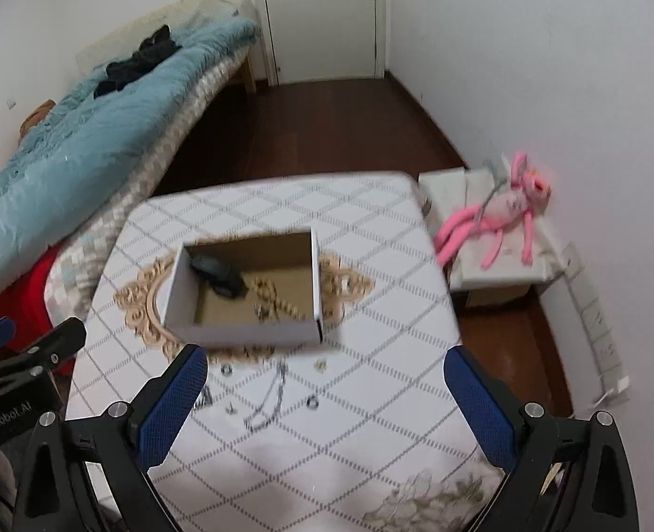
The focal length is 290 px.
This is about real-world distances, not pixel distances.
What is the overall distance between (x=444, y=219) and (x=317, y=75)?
1.877 meters

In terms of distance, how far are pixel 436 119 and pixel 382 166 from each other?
1.530 feet

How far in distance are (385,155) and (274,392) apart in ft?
4.166

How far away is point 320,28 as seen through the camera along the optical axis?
162.7 centimetres

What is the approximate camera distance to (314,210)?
0.474 m

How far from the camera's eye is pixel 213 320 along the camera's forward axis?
14.34 inches

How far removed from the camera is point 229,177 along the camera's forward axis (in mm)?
1281

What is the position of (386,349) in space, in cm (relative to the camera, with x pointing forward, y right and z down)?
(33.2, 7.1, 9.9)

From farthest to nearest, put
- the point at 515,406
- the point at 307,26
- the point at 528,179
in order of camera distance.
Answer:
the point at 307,26 → the point at 528,179 → the point at 515,406

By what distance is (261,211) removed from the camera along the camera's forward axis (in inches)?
18.95

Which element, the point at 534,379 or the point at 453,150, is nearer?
the point at 534,379

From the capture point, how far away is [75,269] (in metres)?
0.412

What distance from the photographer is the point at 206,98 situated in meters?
0.992

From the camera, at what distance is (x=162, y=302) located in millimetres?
385

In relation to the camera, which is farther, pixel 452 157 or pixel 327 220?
pixel 452 157

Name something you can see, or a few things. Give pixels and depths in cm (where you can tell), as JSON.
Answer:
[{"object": "worktop", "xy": [327, 453], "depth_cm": 26.5}, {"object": "pink plush toy", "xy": [497, 217], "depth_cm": 72.7}, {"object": "light blue quilt", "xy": [91, 142], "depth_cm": 46.2}, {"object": "small ring", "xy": [312, 401]}, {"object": "thin silver chain", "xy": [273, 397]}]

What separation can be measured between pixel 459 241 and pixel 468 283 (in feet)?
0.399

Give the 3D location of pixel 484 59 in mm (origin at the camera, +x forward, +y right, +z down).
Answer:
(738, 573, -743)
